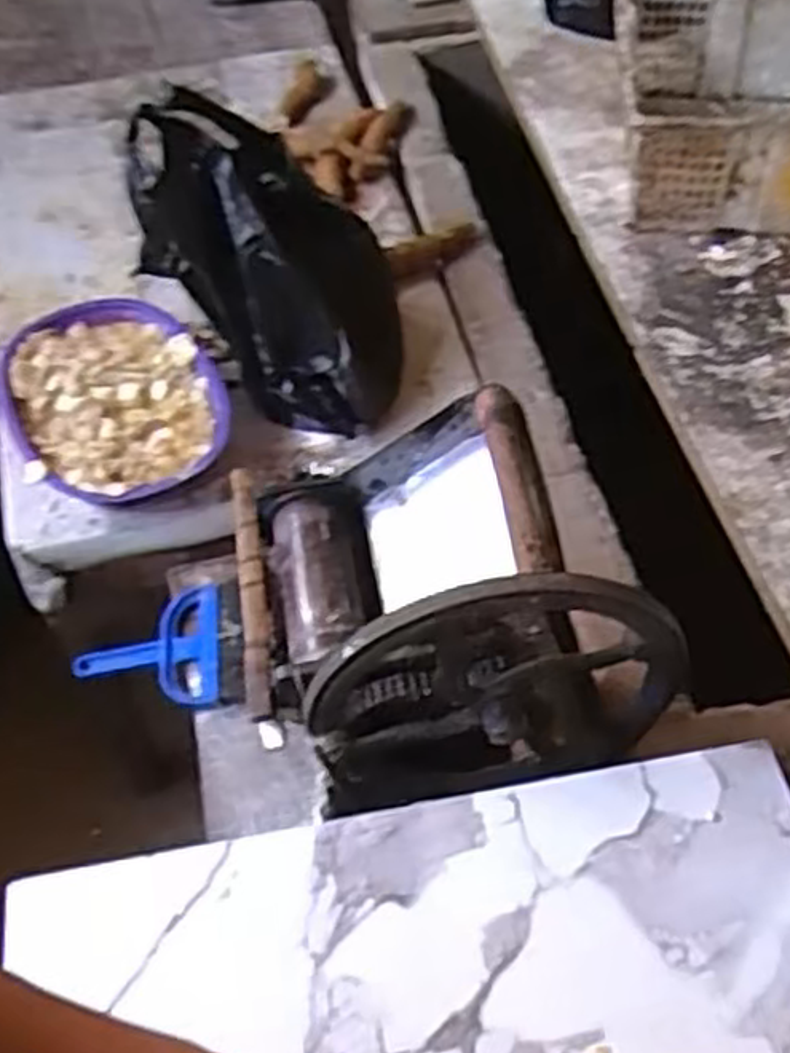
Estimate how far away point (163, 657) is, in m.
1.008
